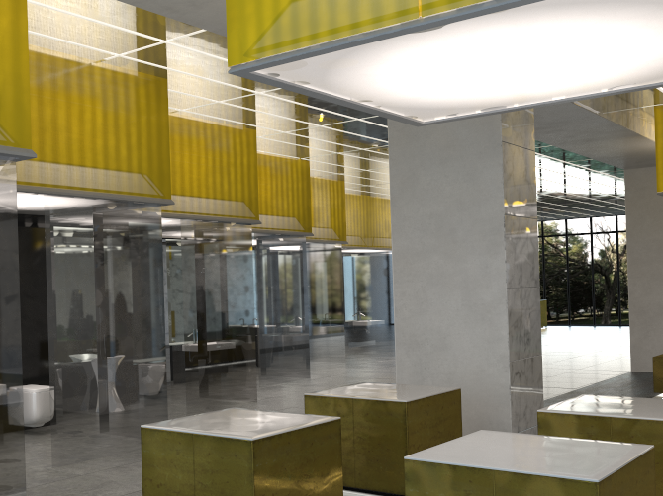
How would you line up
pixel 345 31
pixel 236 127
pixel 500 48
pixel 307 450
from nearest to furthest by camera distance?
pixel 345 31 → pixel 500 48 → pixel 307 450 → pixel 236 127

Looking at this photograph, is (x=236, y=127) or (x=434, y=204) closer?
(x=434, y=204)

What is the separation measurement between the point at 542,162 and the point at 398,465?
18678 millimetres

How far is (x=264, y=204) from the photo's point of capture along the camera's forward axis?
2170cm

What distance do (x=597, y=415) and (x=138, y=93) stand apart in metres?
7.84

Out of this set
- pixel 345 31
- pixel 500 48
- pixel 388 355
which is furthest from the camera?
pixel 388 355

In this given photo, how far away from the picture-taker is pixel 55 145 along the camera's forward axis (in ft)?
37.4

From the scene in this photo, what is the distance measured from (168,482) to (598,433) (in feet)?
13.5

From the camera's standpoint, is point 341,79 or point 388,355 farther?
point 388,355

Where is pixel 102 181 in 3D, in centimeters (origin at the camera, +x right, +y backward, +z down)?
(-331, -1219, -101)

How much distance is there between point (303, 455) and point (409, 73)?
11.4 ft

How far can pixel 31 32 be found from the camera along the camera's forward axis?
35.0 feet

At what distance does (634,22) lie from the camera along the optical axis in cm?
651

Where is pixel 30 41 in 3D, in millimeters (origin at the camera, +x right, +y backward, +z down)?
(-3965, -10948, -2836)

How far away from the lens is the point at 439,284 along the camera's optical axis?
1302 cm

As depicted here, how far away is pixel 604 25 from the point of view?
651 cm

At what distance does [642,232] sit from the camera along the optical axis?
83.0ft

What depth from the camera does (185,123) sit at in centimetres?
1654

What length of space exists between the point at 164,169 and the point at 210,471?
7035 mm

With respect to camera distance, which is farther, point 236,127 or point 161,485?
point 236,127

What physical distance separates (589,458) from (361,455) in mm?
3805

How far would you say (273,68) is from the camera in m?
6.80

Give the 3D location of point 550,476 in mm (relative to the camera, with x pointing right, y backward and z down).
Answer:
(1385, -6112, 1520)
